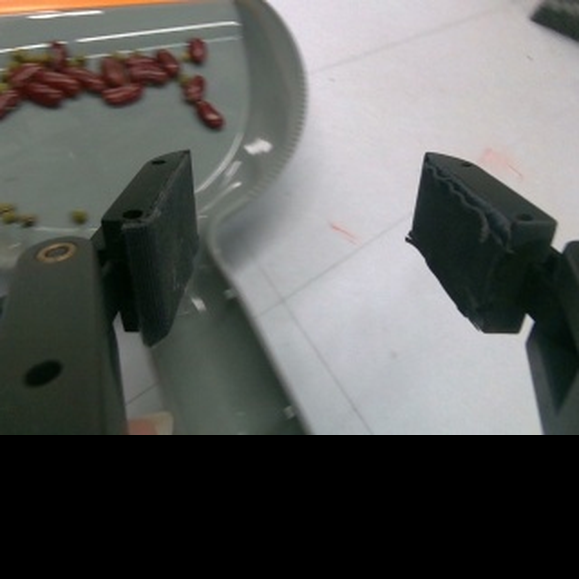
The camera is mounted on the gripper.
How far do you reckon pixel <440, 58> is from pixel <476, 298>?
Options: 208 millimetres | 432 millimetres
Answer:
208 millimetres
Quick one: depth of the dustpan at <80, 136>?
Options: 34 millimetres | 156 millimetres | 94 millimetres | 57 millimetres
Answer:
156 millimetres
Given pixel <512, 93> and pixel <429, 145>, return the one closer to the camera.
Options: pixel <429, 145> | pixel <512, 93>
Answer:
pixel <429, 145>
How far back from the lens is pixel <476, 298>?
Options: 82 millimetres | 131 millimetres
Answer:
82 millimetres
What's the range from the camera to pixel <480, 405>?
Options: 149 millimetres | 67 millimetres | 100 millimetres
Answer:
149 millimetres
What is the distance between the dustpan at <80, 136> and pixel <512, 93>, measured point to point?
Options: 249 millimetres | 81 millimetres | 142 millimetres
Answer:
249 millimetres
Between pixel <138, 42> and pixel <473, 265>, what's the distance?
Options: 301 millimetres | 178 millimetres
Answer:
178 millimetres
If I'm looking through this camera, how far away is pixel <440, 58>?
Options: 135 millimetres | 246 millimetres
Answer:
246 millimetres
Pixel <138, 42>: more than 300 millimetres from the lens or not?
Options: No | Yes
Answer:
No
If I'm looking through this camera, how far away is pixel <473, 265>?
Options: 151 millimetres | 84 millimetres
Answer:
84 millimetres
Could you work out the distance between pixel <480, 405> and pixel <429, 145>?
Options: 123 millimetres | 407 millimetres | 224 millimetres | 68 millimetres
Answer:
123 millimetres
